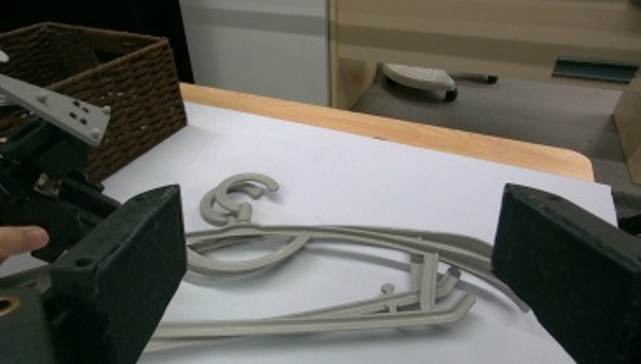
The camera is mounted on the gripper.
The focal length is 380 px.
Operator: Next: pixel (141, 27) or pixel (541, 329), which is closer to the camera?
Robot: Pixel (541, 329)
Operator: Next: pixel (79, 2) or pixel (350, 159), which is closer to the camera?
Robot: Pixel (350, 159)
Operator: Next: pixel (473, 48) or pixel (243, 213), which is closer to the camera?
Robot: Pixel (243, 213)
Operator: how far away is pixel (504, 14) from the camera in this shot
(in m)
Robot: ~1.241 m
